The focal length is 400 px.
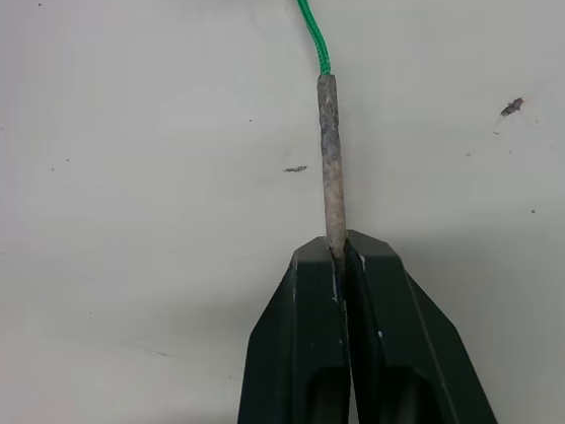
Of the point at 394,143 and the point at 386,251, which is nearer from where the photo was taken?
the point at 386,251

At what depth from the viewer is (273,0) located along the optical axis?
0.377 feet

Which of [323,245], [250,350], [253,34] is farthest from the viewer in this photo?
[253,34]

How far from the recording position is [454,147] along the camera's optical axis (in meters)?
0.102

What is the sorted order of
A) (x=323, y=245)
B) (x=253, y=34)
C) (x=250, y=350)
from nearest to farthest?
1. (x=250, y=350)
2. (x=323, y=245)
3. (x=253, y=34)

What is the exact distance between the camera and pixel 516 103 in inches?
4.13

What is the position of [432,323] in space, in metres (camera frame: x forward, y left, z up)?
(0.066, -0.026, -0.019)

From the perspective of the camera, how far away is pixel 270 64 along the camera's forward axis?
0.363ft

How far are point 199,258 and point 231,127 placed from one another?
3.6cm

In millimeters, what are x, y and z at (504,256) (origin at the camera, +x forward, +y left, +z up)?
(95, -54, -11)

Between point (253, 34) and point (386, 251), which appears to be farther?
point (253, 34)

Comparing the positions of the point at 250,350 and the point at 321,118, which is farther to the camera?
the point at 321,118

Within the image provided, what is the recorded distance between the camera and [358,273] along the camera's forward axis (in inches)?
2.99

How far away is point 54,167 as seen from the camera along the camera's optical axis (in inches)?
4.51

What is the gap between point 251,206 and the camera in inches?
4.08

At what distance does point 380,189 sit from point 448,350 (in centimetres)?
4.7

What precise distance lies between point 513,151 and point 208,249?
0.084m

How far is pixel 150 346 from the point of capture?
0.100 meters

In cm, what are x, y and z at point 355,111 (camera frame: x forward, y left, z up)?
(10.5, -1.9, 2.7)

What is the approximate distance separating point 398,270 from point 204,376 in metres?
0.055

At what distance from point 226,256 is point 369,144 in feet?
0.153

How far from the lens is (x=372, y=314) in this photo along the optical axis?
65mm
